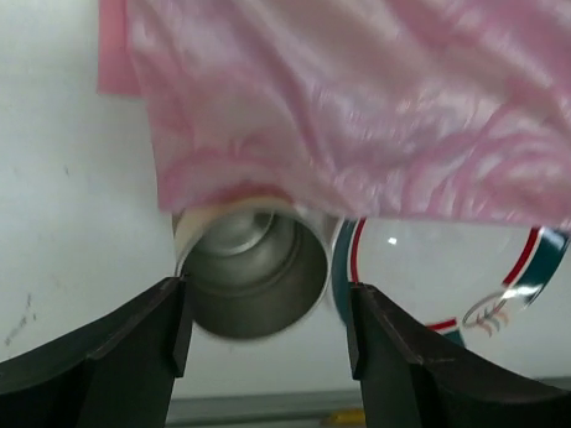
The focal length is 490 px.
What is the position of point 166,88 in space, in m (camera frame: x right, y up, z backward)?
(-0.060, 0.063, -0.247)

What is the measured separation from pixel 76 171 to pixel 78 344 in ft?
0.66

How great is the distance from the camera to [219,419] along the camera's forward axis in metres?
0.38

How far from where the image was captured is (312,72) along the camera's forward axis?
274mm

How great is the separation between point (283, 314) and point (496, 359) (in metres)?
0.28

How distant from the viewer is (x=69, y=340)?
9.4cm

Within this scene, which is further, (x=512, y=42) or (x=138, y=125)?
(x=512, y=42)

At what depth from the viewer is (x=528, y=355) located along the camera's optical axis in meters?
0.45

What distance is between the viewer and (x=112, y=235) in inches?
11.47

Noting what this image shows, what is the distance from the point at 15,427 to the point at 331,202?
0.26 metres

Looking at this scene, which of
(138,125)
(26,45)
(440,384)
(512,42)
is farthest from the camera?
(512,42)

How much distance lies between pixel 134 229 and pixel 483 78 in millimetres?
233

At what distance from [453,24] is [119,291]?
0.26 metres

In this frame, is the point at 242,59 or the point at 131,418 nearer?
the point at 131,418

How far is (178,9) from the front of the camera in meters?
0.24

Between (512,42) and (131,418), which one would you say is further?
(512,42)

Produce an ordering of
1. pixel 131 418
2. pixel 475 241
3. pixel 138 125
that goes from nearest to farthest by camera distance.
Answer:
pixel 131 418 → pixel 138 125 → pixel 475 241

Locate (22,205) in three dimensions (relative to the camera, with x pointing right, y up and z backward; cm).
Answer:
(-14.6, 0.4, -27.0)

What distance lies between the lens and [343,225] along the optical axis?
0.32 meters

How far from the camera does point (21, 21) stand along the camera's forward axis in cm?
23.5

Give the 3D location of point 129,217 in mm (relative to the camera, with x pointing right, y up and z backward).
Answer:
(-93, -2, -289)

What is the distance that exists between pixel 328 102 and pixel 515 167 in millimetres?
147

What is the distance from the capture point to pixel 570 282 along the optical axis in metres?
0.43
